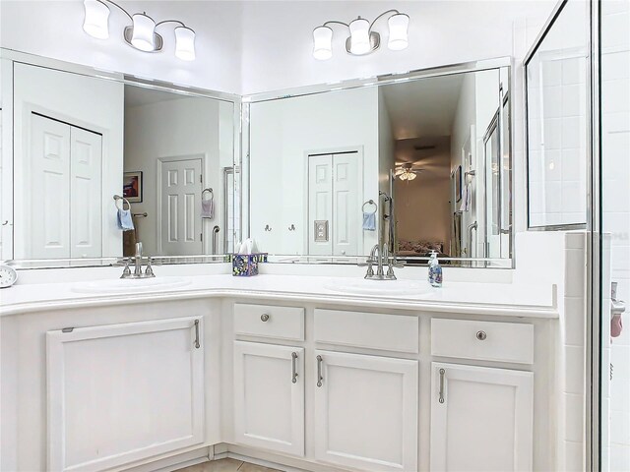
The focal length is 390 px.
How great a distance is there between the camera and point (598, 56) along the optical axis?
3.84ft

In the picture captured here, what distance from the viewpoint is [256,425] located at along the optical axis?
1.66 m

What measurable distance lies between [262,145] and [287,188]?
1.05 feet

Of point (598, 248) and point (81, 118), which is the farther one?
point (81, 118)

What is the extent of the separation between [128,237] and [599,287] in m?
2.02

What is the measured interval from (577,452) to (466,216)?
1.02 m

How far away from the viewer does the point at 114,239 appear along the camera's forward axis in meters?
2.01

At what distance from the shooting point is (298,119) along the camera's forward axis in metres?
2.25

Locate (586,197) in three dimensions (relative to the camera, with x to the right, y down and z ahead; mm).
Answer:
(855, -123, 1238)

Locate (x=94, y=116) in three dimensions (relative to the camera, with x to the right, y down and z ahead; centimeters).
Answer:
(-111, -60, 198)

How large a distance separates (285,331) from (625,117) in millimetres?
1339

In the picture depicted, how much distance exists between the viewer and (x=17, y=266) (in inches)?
69.6

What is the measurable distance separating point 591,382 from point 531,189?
84cm

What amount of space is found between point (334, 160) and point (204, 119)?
80cm

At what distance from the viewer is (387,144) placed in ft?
6.66

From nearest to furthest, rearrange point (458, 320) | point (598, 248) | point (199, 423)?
point (598, 248) < point (458, 320) < point (199, 423)

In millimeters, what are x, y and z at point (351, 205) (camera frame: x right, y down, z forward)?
(198, -166, 2104)

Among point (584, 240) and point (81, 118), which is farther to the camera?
point (81, 118)

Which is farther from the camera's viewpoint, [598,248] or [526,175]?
[526,175]

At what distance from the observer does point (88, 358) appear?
57.9 inches

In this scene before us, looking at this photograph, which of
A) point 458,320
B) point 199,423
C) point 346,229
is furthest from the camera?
point 346,229

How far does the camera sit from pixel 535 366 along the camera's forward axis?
129cm

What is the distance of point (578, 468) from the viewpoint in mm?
1187
